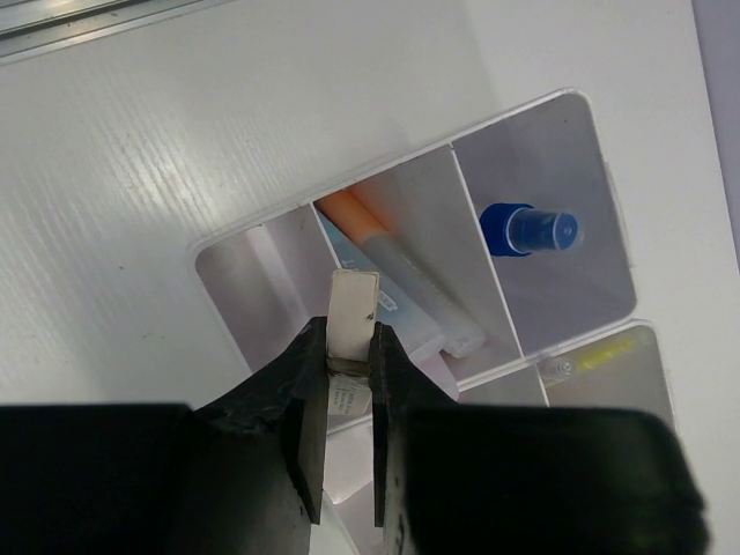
true distance point (199, 59) to point (215, 348): 0.150 metres.
true distance point (643, 19) to point (405, 267): 0.326 metres.
true distance point (576, 91) to point (79, 312): 0.236 metres.
point (199, 59) range from camera: 0.229 metres.
depth of point (576, 91): 0.160 metres.
depth reading for point (215, 348): 0.246 metres.
farthest of point (448, 390) and point (405, 267): Point (405, 267).
point (643, 19) camera depth: 0.363 metres.
